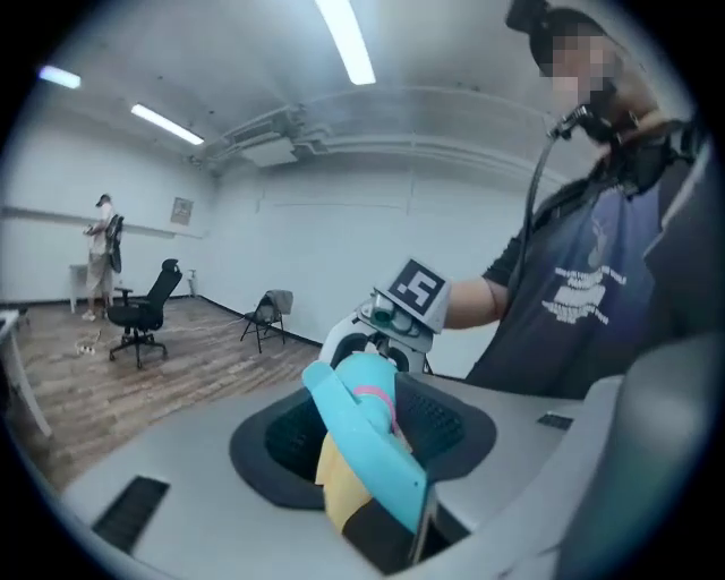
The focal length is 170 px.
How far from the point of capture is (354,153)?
2.496 m

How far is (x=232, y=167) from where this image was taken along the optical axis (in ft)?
10.215

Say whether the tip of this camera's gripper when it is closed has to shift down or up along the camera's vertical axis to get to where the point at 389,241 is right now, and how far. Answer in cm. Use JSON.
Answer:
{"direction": "up", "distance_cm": 71.9}

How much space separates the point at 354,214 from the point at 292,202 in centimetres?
123.2

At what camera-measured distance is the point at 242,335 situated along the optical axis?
231.9 cm

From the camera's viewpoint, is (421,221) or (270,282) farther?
(270,282)

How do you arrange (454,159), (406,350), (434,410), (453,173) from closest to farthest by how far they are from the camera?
(434,410) < (406,350) < (454,159) < (453,173)

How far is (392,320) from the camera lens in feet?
0.663

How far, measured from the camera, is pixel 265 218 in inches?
116.94

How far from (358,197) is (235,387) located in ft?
9.754

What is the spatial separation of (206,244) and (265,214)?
2162 millimetres

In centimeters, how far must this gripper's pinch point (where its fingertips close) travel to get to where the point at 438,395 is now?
4.9

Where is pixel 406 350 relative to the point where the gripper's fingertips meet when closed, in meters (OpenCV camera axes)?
(0.045, 0.025, 0.090)

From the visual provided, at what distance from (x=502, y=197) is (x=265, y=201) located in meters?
4.189

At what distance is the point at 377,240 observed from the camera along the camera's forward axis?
2497 mm

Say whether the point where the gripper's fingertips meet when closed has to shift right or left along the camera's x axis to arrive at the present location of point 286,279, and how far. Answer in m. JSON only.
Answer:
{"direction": "left", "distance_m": 1.366}

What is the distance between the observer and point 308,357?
237.1 cm

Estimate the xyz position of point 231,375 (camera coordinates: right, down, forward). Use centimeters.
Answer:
(-144.6, 98.1, 149.9)

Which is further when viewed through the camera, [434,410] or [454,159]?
[454,159]

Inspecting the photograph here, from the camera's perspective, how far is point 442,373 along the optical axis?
7.628ft

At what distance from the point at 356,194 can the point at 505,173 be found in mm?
2260

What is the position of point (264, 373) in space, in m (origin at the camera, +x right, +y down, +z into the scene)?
(-1.159, 1.024, 1.743)

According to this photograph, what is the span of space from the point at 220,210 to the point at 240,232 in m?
1.161

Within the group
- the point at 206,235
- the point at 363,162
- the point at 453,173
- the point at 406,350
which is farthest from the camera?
the point at 206,235

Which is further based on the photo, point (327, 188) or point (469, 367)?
point (327, 188)

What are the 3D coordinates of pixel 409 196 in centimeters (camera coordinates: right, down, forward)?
(70.3, -135.9, 235.0)

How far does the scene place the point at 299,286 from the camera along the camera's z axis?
9.290 feet
